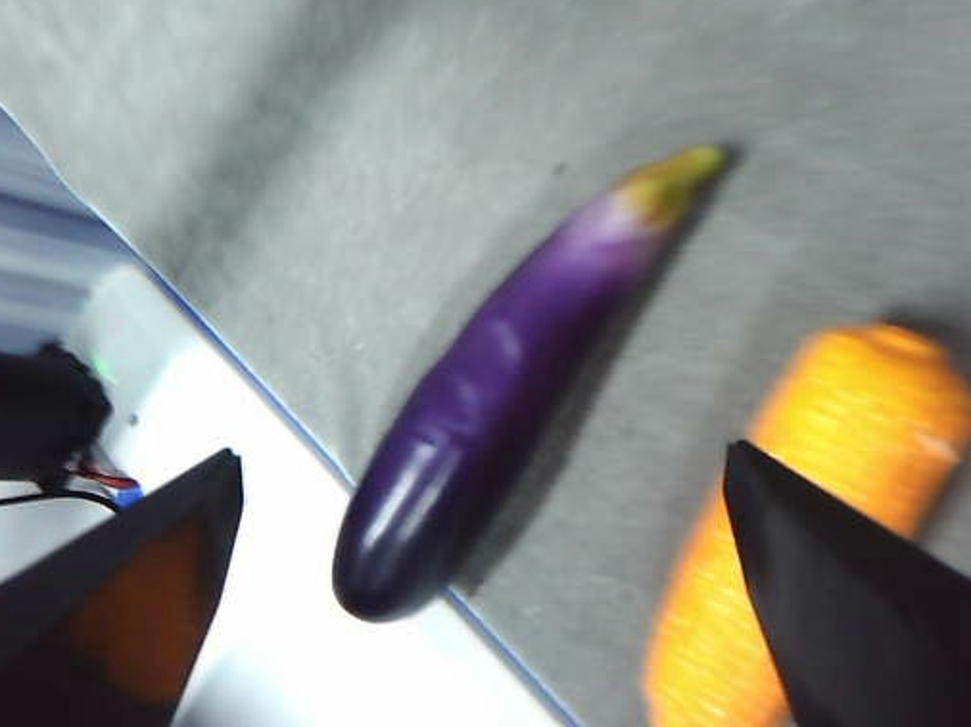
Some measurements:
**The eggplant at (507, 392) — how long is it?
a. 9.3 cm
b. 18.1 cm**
b. 18.1 cm

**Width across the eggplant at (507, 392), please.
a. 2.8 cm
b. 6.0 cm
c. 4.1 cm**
c. 4.1 cm

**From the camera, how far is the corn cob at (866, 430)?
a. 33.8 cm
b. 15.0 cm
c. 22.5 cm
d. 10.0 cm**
c. 22.5 cm

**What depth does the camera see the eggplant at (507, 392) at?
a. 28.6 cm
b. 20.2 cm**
a. 28.6 cm

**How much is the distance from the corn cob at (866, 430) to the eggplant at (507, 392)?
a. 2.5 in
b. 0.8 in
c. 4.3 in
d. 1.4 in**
c. 4.3 in

